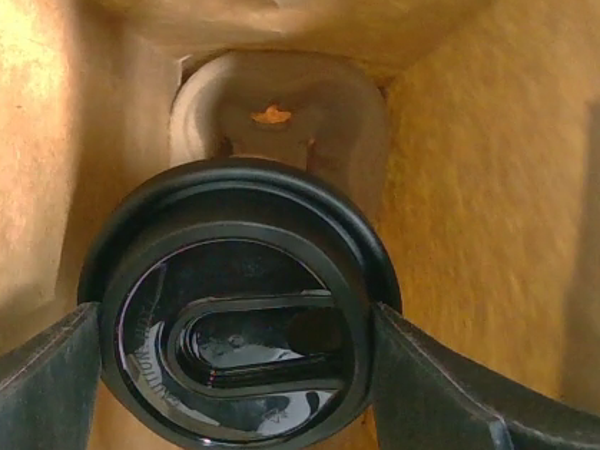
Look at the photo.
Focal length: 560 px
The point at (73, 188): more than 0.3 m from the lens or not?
No

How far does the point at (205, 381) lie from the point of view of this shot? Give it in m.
0.138 m

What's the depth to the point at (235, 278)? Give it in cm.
13.3 cm

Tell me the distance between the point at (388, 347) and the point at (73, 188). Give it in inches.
3.8 in

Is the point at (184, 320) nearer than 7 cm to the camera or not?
No

